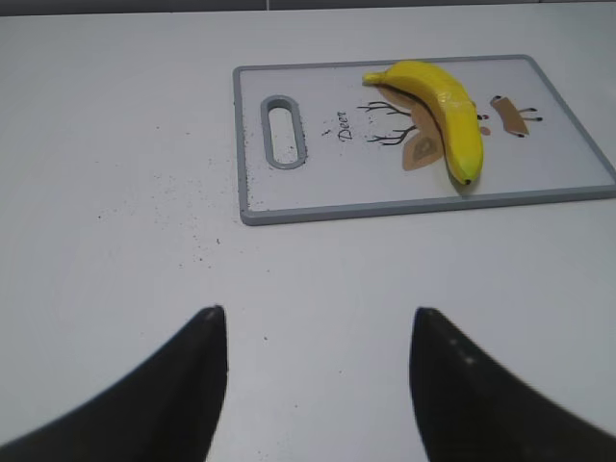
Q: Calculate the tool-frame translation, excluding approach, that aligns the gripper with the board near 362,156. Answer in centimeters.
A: right by 4.7 centimeters and down by 3.3 centimeters
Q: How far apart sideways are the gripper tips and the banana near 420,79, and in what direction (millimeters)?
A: right by 110 millimeters
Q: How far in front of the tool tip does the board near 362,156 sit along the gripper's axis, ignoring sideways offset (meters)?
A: about 0.356 meters
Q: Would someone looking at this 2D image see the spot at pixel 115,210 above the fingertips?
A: yes
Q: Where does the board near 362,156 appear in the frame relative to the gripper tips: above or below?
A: above
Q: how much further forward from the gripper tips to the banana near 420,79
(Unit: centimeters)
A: about 41.6 centimeters
